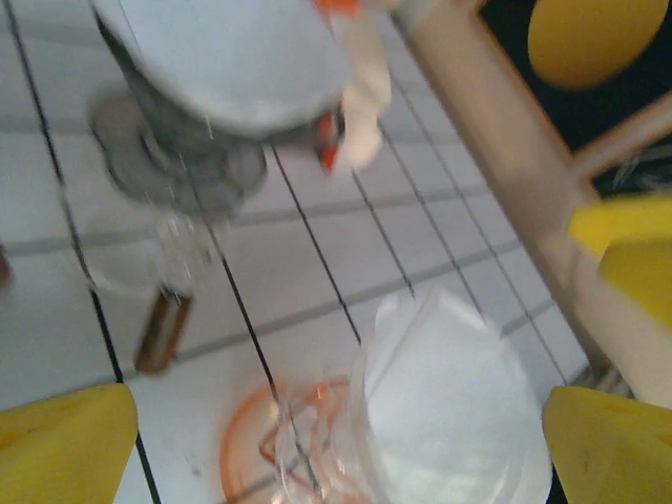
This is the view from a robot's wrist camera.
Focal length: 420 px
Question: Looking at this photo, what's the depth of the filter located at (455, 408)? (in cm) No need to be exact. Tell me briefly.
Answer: In camera coordinates, the filter located at (455, 408) has a depth of 20cm.

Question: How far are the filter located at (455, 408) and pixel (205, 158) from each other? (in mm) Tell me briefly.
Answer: As the crow flies, the filter located at (455, 408) to pixel (205, 158) is 179mm.

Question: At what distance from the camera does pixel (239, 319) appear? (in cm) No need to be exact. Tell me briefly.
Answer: The camera is separated from pixel (239, 319) by 33cm.

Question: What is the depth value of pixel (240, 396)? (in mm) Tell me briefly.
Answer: From where the picture was taken, pixel (240, 396) is about 303mm away.

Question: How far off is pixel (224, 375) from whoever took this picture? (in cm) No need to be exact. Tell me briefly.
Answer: Measured from the camera, pixel (224, 375) is 30cm away.

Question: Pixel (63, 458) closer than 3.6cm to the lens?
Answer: No.

